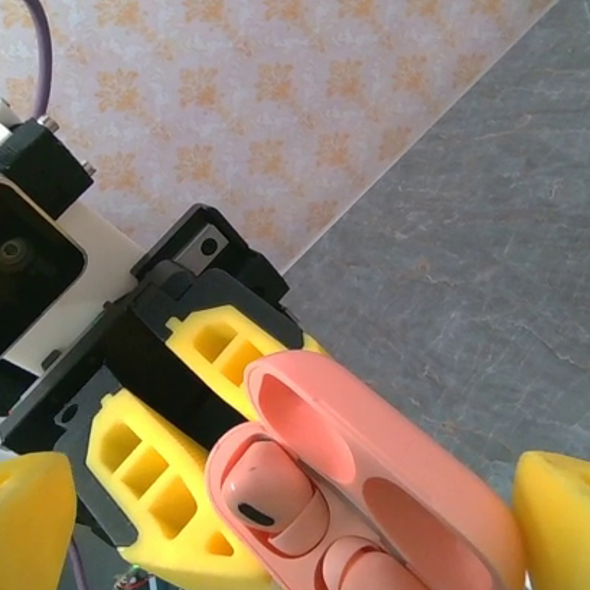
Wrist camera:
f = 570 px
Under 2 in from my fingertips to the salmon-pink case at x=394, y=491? yes
